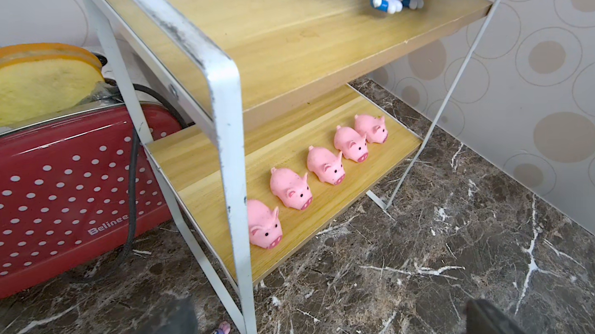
Is the toast slice within 24cm of the gripper's fingertips, taking the shortest straight path?
1) No
2) Yes
1) No
In the frame, are the gripper jaws left or right of the red polka-dot toaster?
1) left
2) right
2) right
with the toast slice as reference, is the red polka-dot toaster up or down in the image
1) down
2) up
1) down
Assess: does a 10cm forward motion of the gripper leave the fingertips short of the red polka-dot toaster?
1) Yes
2) No
1) Yes
